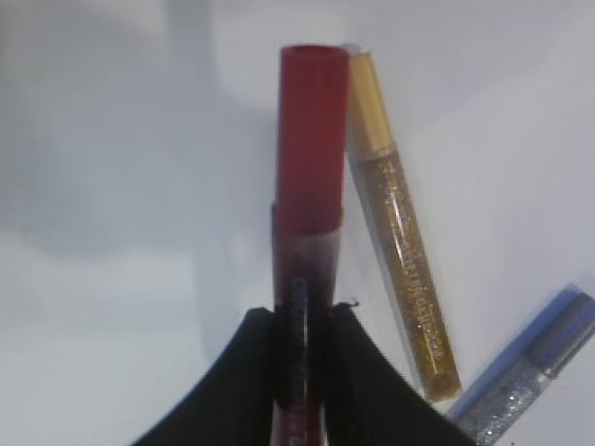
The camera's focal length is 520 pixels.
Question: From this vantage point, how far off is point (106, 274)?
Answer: 181 millimetres.

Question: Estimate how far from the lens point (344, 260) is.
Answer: 188 millimetres.

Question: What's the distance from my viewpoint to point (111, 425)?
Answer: 197 millimetres.

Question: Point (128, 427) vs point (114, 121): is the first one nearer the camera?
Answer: No.

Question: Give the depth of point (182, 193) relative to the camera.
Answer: 176 millimetres.

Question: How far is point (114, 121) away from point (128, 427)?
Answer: 114 millimetres.

